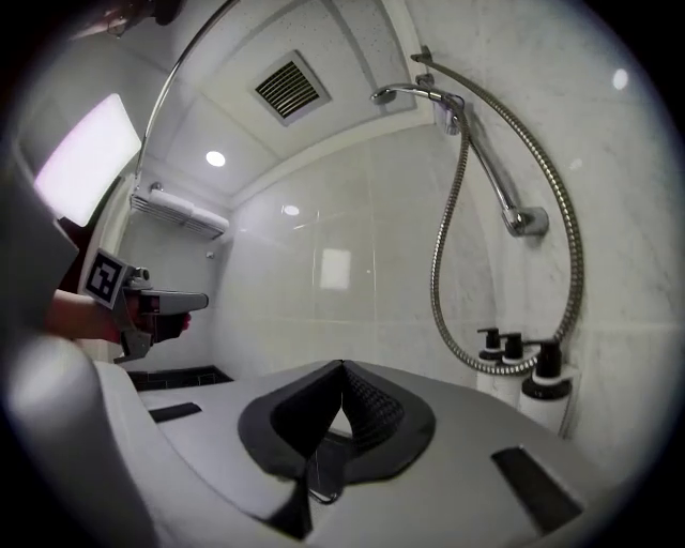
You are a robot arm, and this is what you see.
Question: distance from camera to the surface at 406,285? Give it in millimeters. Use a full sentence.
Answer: In camera coordinates, the surface at 406,285 has a depth of 444 millimeters.

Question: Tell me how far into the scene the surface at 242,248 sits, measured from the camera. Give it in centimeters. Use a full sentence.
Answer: Along the camera's viewing axis, the surface at 242,248 is 88 centimeters out.

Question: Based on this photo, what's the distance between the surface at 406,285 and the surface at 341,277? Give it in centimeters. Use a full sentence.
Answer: As the crow flies, the surface at 406,285 to the surface at 341,277 is 21 centimeters.

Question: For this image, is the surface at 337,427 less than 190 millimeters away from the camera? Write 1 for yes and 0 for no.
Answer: 0

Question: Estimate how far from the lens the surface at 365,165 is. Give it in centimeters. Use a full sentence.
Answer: In camera coordinates, the surface at 365,165 has a depth of 59 centimeters.

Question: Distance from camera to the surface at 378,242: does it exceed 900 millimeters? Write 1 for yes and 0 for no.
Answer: 0

